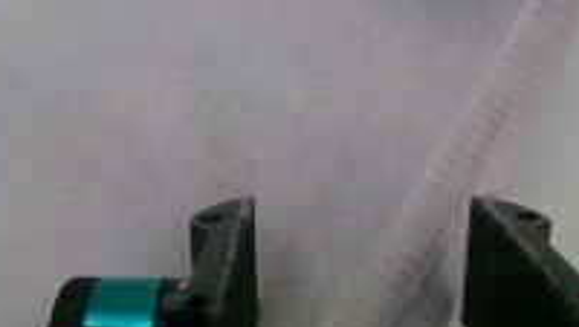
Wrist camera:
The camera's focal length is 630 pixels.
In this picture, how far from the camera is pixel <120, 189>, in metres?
0.145 m

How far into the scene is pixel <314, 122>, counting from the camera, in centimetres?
14.5 cm

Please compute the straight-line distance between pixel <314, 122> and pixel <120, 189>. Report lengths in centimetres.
4.7 cm

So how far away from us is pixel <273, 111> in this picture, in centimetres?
14.9 cm

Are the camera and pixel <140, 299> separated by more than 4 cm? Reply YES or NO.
YES

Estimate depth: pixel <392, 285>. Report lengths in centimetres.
9.7 cm

